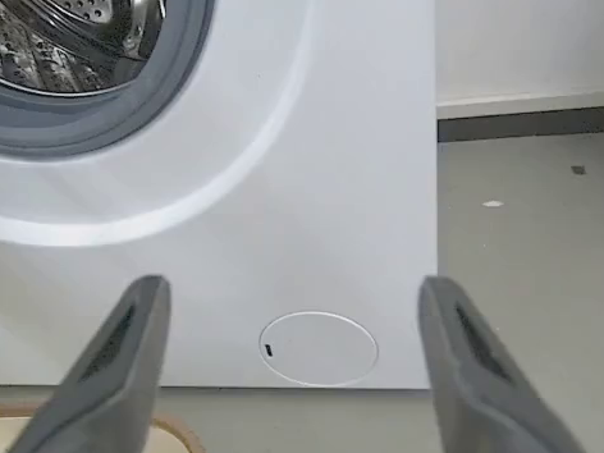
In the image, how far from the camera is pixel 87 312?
1.974ft

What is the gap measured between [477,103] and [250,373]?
0.568 metres

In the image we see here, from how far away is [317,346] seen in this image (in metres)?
0.594

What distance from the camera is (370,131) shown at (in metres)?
0.446

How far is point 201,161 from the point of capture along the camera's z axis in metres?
0.498

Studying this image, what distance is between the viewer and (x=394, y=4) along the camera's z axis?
1.280ft

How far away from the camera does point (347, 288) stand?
544 mm

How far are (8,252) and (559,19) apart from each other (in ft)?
2.480

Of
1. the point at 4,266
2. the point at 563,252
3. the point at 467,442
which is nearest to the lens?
the point at 467,442

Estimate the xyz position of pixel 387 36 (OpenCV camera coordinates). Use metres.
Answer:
(0.052, -0.119, 0.403)

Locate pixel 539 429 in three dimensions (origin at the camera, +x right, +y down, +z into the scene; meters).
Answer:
(0.031, 0.027, 0.082)

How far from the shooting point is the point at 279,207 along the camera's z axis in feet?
1.632

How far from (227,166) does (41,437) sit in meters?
0.429

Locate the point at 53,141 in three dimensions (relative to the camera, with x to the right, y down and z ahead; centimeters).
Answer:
(-20.2, -6.9, 50.5)

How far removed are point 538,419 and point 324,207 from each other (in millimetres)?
412

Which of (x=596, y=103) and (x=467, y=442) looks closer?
(x=467, y=442)

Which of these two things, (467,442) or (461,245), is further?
(461,245)

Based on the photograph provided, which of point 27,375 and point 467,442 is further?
point 27,375

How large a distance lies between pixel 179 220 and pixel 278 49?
166 mm

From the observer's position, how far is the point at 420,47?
0.406m

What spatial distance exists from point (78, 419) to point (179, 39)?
39.2 centimetres

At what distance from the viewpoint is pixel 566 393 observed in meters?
0.630

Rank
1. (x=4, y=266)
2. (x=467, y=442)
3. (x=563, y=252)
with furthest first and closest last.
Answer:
(x=563, y=252) → (x=4, y=266) → (x=467, y=442)
